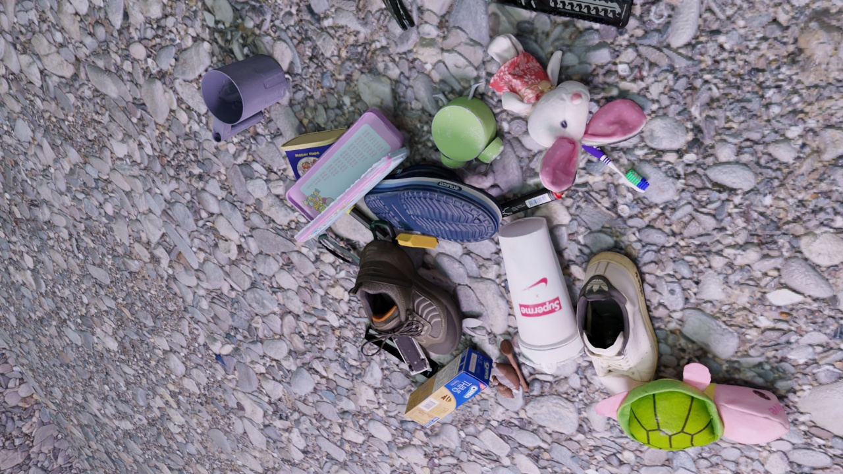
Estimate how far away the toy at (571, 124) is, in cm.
70.9
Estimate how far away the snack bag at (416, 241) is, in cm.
92.5
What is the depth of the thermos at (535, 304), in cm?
86.2
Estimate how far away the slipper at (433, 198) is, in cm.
86.4
